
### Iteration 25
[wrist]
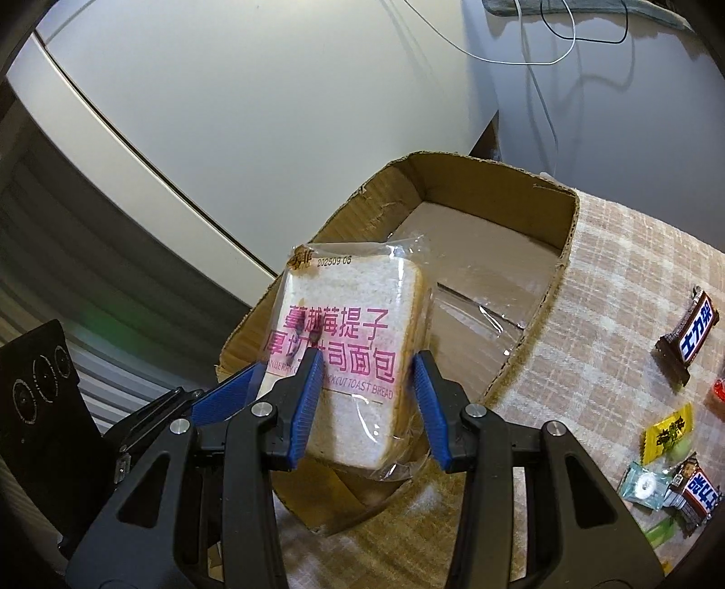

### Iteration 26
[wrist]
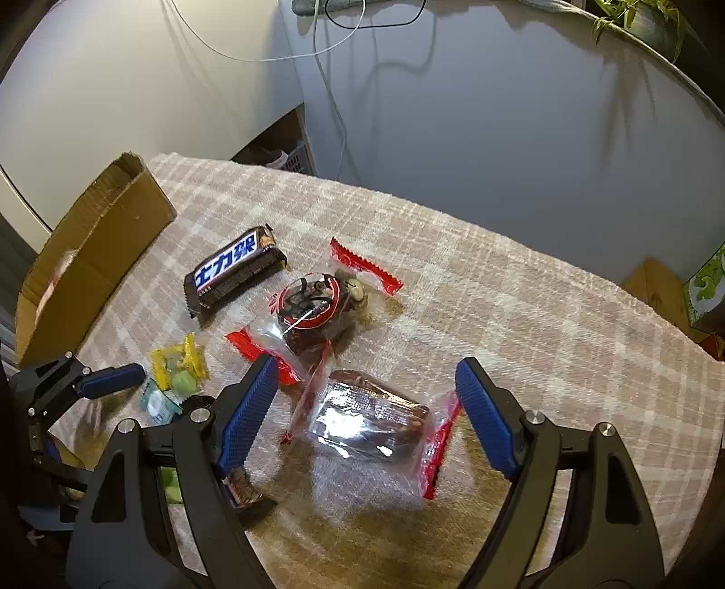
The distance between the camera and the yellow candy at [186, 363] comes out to 14 cm.
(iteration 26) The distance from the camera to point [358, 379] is 11 cm.
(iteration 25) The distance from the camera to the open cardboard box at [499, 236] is 21 cm.
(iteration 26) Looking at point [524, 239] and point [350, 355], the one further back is point [524, 239].
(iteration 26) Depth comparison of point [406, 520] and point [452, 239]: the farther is point [452, 239].
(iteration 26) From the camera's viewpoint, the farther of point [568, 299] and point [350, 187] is point [350, 187].
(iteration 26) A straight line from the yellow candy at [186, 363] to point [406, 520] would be 15 cm long.
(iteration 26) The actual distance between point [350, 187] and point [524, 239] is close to 59 cm.
